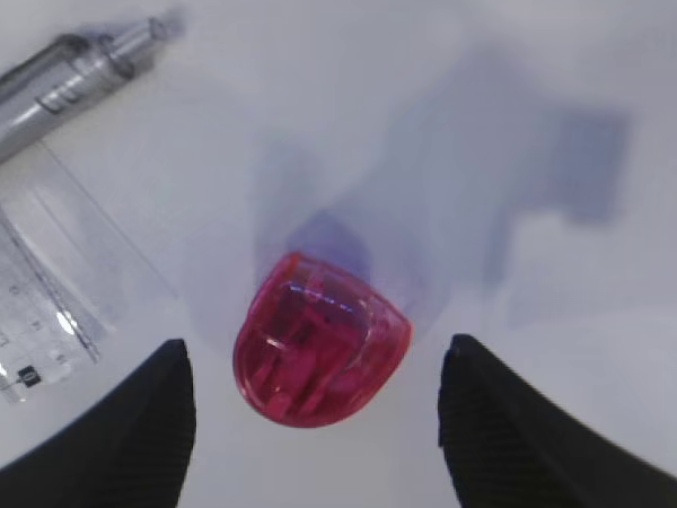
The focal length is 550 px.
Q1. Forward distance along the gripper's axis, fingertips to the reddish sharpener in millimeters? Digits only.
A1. 10

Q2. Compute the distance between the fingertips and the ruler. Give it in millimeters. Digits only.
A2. 74

